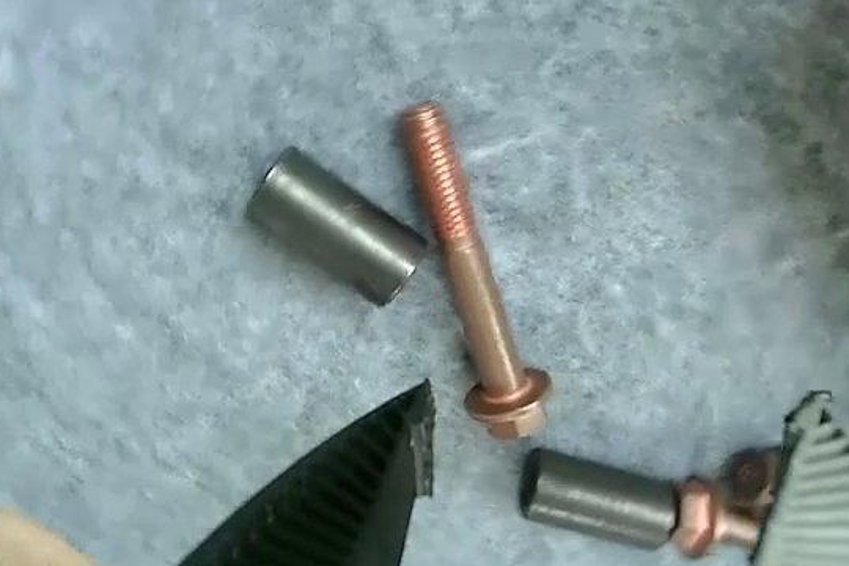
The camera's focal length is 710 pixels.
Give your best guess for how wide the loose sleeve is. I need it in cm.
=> approximately 1.7 centimetres
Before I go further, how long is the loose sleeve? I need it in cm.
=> approximately 3.4 centimetres
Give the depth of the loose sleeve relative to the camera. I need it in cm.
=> approximately 13.9 centimetres
